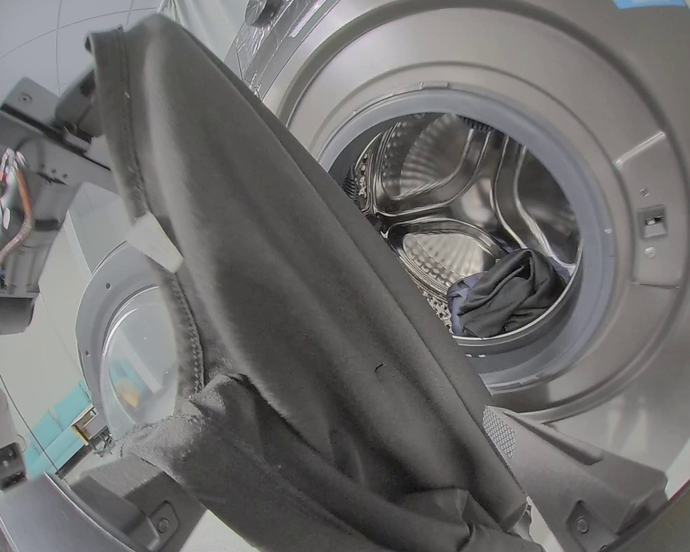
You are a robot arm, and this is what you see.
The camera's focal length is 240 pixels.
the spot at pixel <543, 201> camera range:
33 centimetres
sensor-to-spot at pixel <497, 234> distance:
40 centimetres
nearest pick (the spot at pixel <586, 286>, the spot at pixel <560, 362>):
the spot at pixel <586, 286>
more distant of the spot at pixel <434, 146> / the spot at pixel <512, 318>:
the spot at pixel <434, 146>
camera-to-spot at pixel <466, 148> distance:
37 centimetres
